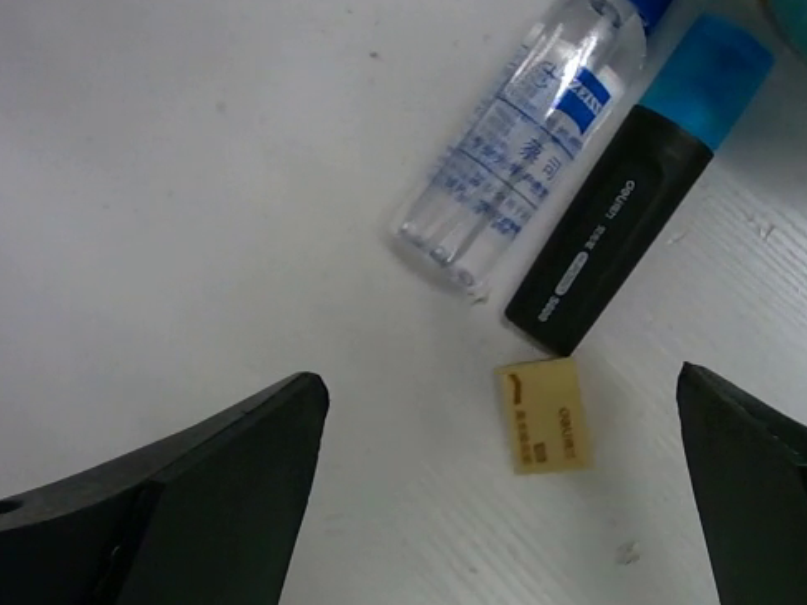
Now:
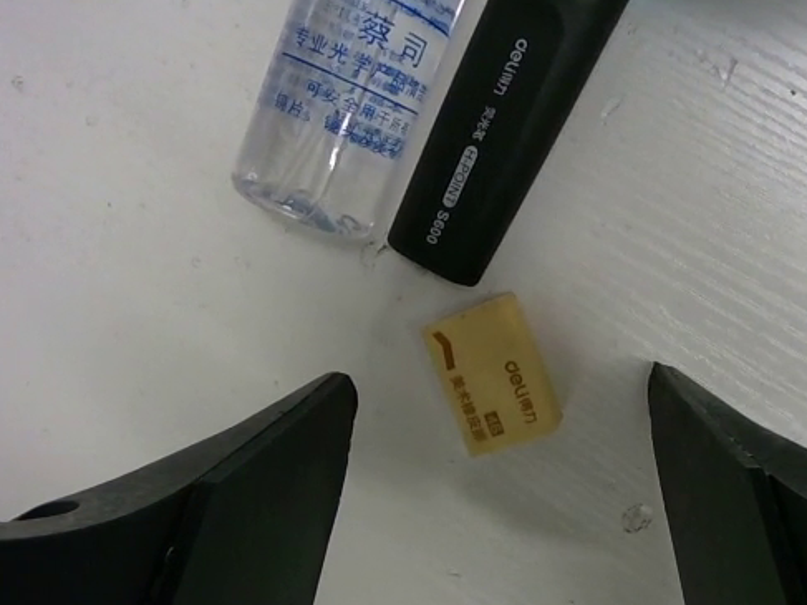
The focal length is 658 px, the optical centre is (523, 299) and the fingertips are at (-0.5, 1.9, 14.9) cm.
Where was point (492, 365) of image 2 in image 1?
[550, 407]
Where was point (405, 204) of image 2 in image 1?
[524, 284]
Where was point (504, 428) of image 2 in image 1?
[547, 457]
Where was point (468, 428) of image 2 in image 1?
[519, 452]
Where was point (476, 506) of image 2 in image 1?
[506, 516]
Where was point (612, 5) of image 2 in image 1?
[696, 167]
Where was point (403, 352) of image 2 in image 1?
[480, 382]
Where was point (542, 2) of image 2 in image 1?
[650, 157]
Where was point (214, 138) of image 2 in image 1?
[372, 189]
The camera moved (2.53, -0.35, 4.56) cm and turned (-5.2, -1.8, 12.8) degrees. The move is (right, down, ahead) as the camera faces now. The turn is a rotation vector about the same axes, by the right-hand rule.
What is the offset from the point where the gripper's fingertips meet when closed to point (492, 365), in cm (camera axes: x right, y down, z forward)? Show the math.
In image 1: (550, 407)
Lens distortion: small
With the camera's turn undone = (550, 407) rotated by (5.2, 1.8, -12.8) degrees = (587, 336)
Disparity in x = 587 - 492 = 95 px
Pixels from centre = 587 - 523 = 64 px
Depth = (focal length × move right - pixels from centre × move ahead) / disparity = (658 × 2.53 - 64 × 4.56) / 95 = (1664.74 - 291.84) / 95 = 1372.9 / 95 = 14.5 cm
Right of the camera = (x - centre x) × depth / focal length = (492 - 523) × 14.5 / 658 = -0.7 cm
Down from the camera = (y - centre y) × depth / focal length = (365 - 299) × 14.5 / 658 = 1.5 cm
From the fingertips = (right, down, depth) - fingertips = (-0.7, 1.5, 14.5) - (-0.5, 1.9, 14.9) = (-0.2, -0.4, -0.4) cm
Would closing now pinch that exact spot? yes
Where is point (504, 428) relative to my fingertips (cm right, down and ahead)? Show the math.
In image 1: (547, 457)
Lens distortion: small
With the camera's turn undone = (547, 457) rotated by (5.2, 1.8, -12.8) degrees = (594, 384)
Disparity in x = 594 - 504 = 90 px
Pixels from centre = 594 - 523 = 71 px
Depth = (focal length × move right - pixels from centre × move ahead) / disparity = (658 × 2.53 - 71 × 4.56) / 90 = (1664.74 - 323.76) / 90 = 1340.98 / 90 = 14.9 cm
Right of the camera = (x - centre x) × depth / focal length = (504 - 523) × 14.9 / 658 = -0.4 cm
Down from the camera = (y - centre y) × depth / focal length = (428 - 299) × 14.9 / 658 = 2.9 cm
From the fingertips = (right, down, depth) - fingertips = (-0.4, 2.9, 14.9) - (-0.5, 1.9, 14.9) = (0.1, 1.0, 0.0) cm
Would closing now pinch that exact spot? yes
